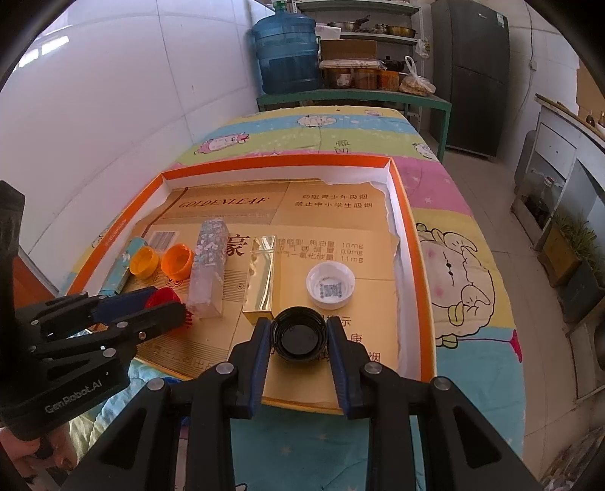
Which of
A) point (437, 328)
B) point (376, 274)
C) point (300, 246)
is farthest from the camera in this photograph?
point (300, 246)

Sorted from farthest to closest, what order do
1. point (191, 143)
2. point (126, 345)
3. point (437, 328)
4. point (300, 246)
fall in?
point (191, 143)
point (300, 246)
point (437, 328)
point (126, 345)

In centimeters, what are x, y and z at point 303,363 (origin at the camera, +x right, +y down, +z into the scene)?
(0.2, 5.7, 12.5)

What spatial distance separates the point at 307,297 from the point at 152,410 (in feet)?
0.38

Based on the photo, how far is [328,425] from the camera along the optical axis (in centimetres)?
10.1

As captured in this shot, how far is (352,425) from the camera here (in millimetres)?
99

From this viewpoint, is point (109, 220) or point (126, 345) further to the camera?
point (109, 220)

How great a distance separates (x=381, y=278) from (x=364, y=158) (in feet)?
0.44

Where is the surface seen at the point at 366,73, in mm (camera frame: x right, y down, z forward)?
(270, -782, 682)

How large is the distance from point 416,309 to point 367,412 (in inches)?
2.93

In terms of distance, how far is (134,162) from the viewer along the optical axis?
0.31 metres

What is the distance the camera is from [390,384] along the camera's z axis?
6.8 cm

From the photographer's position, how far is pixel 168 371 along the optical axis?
111 millimetres

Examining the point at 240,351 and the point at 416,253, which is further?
the point at 416,253

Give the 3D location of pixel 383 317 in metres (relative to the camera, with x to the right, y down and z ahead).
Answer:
(0.053, 0.033, 0.137)

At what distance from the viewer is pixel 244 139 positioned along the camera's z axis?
397 millimetres

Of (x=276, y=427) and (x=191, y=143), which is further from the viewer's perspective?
(x=191, y=143)

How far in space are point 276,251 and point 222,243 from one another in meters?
0.04

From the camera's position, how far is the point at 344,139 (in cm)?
34.1

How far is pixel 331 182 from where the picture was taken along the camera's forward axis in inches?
9.51

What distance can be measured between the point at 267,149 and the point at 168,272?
262 mm

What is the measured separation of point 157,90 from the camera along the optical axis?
0.31 m

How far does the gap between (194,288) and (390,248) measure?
0.474ft
